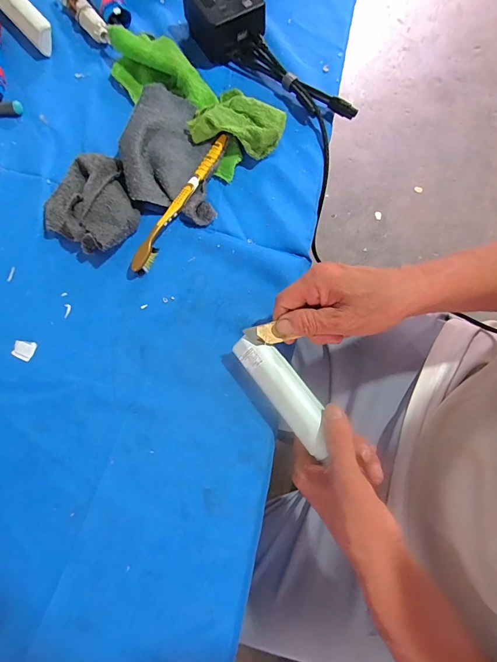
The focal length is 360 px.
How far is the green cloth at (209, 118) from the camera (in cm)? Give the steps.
Opposite edges: (108, 33), (278, 144)
Real size across the line of sight: about 23.4 cm
Size in the image = sqrt((278 - 108)^2 + (144 - 33)^2) = 203 px
Depth = focal length * real size / size in the image = 360 * 23.4 / 203 = 41.5 cm
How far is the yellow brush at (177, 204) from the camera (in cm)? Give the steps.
Opposite edges: (224, 133), (134, 272)
Real size across the line of sight: about 18.0 cm
Size in the image = sqrt((224 - 134)^2 + (272 - 133)^2) = 166 px
Depth = focal length * real size / size in the image = 360 * 18.0 / 166 = 39.0 cm
